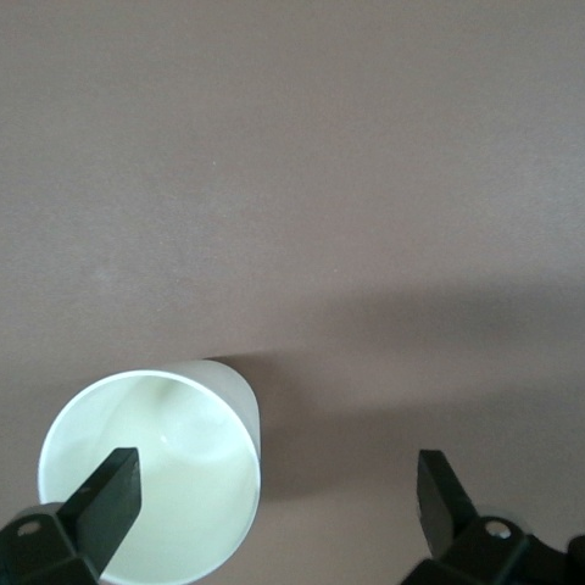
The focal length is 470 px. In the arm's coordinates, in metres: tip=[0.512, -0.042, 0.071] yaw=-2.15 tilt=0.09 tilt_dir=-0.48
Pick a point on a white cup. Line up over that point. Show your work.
White cup: at (189, 414)
Spot straight below the gripper: (290, 419)
Error right in the image: about -0.051 m
Error up in the image: about 0.004 m
Image right, in the arm's axes = (cos(yaw), sin(yaw)) = (cos(-2.15), sin(-2.15)) = (-0.547, -0.837)
Image up, in the arm's axes = (-sin(yaw), cos(yaw)) = (0.837, -0.547)
Move = error right * image right + error up * image up = -0.051 * (-0.547, -0.837) + 0.004 * (0.837, -0.547) = (0.031, 0.040) m
New position = tip + move = (0.512, -0.042) + (0.031, 0.040) = (0.543, -0.002) m
Distance to move = sqrt(0.031^2 + 0.040^2) = 0.051 m
Lined up before the move (within 0.02 m)? 0.051 >= 0.02, so no
